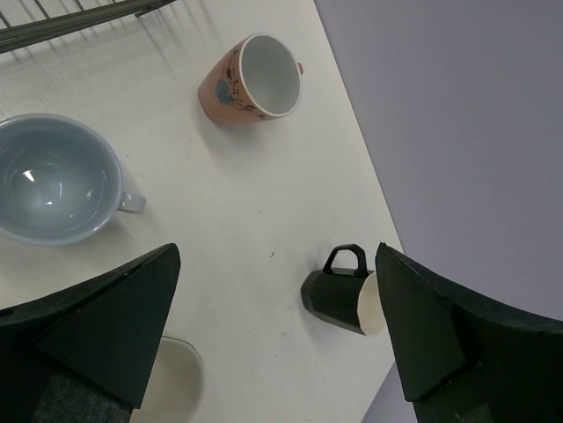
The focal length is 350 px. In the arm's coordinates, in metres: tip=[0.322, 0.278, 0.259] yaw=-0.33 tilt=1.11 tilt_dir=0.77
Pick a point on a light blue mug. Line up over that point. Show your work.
Light blue mug: at (62, 174)
Where the gripper would land: (113, 237)
Gap right in the picture ≈ -0.049 m
Gap up in the picture ≈ 0.053 m
Picture right, in the arm's axes = (cos(yaw), sin(yaw)) = (cos(-0.33), sin(-0.33)) = (0.946, -0.324)
Picture up, in the arm's axes = (-sin(yaw), cos(yaw)) = (0.324, 0.946)
Move = gap right · picture right + gap up · picture up = -0.049 · (0.946, -0.324) + 0.053 · (0.324, 0.946) = (-0.029, 0.066) m
Target = tip + move = (0.322, 0.278) + (-0.029, 0.066) = (0.293, 0.344) m
Length of the move = √((-0.029)² + 0.066²) = 0.072 m
Lined up before the move (within 0.02 m)? 0.072 ≥ 0.02, so no
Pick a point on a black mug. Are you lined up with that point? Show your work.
Black mug: at (340, 295)
Where the gripper would land: (113, 237)
Gap right in the picture ≈ 0.251 m
Gap up in the picture ≈ -0.078 m
Picture right, in the arm's axes = (cos(yaw), sin(yaw)) = (cos(-0.33), sin(-0.33)) = (0.946, -0.324)
Picture up, in the arm's axes = (-sin(yaw), cos(yaw)) = (0.324, 0.946)
Move = gap right · picture right + gap up · picture up = 0.251 · (0.946, -0.324) + (-0.078) · (0.324, 0.946) = (0.212, -0.155) m
Target = tip + move = (0.322, 0.278) + (0.212, -0.155) = (0.534, 0.123) m
Length of the move = √(0.212² + (-0.155)²) = 0.263 m
Lined up (within 0.02 m)? 0.263 ≥ 0.02, so no
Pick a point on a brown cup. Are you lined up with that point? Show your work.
Brown cup: at (262, 94)
Where the gripper would land: (113, 237)
Gap right in the picture ≈ 0.135 m
Gap up in the picture ≈ 0.157 m
Picture right, in the arm's axes = (cos(yaw), sin(yaw)) = (cos(-0.33), sin(-0.33)) = (0.946, -0.324)
Picture up, in the arm's axes = (-sin(yaw), cos(yaw)) = (0.324, 0.946)
Move = gap right · picture right + gap up · picture up = 0.135 · (0.946, -0.324) + 0.157 · (0.324, 0.946) = (0.179, 0.105) m
Target = tip + move = (0.322, 0.278) + (0.179, 0.105) = (0.501, 0.383) m
Length of the move = √(0.179² + 0.105²) = 0.208 m
Lined up (within 0.02 m)? 0.208 ≥ 0.02, so no
